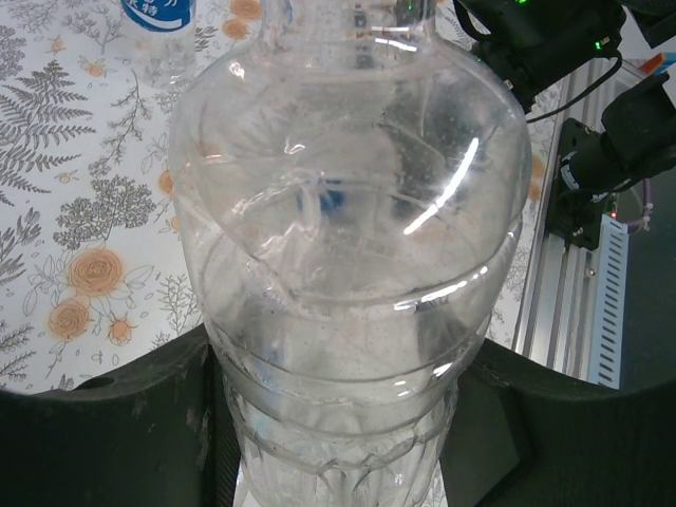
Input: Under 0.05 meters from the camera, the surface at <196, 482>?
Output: No.
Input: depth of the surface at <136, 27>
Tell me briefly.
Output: The depth is 0.357 meters.
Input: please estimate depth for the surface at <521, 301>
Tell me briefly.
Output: It's about 0.447 meters away.
